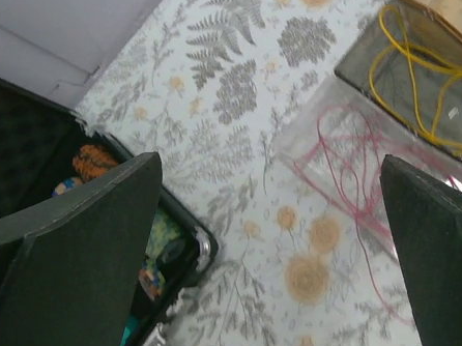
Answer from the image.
How big is the sideways gap from the hand to the flowery cloth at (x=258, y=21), and which way? In cm, please. Roughly is fine. Use a full sentence. Taken left-right from the claw, the flowery cloth is located 2 cm to the left.
Along the approach direction, how far must the gripper still advance to reach the flowery cloth? In cm, please. Roughly is fine. Use a full sentence. In the gripper's forward direction, the gap from the tips to the flowery cloth measures 29 cm.
